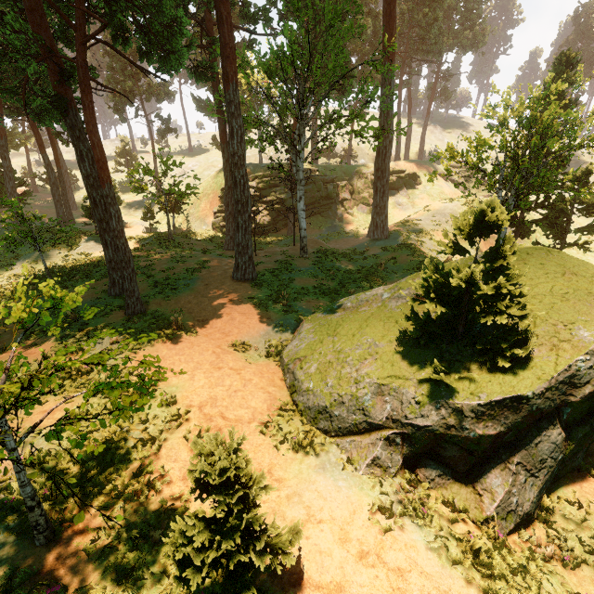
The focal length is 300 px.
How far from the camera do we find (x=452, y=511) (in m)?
6.75

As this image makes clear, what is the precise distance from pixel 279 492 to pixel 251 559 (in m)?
2.97

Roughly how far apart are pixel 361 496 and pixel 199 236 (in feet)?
107

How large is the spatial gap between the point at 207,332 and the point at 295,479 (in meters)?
8.23

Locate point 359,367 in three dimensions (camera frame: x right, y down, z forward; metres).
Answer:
(1.86, 2.08, 8.83)

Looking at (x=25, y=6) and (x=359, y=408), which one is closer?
(x=359, y=408)

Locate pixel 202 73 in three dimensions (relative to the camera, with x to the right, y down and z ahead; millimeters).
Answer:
(-6433, -15243, 20281)

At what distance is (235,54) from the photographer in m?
15.3

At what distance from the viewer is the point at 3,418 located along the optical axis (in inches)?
193

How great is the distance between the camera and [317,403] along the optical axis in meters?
8.88

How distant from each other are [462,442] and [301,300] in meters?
10.9

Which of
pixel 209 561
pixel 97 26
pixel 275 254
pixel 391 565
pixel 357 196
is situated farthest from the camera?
pixel 97 26

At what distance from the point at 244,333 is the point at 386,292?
6.42 m

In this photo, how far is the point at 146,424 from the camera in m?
8.60

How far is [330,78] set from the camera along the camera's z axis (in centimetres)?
1811

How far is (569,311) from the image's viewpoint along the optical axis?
750cm

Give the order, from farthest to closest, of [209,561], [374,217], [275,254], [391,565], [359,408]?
1. [374,217]
2. [275,254]
3. [359,408]
4. [391,565]
5. [209,561]

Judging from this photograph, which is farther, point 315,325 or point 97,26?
point 97,26

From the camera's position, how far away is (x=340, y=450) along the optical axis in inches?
321

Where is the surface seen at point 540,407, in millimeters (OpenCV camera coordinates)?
(5326, 2424, 6492)

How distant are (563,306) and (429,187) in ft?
128

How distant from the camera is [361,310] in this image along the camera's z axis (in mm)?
11812

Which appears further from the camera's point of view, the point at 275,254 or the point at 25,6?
the point at 275,254
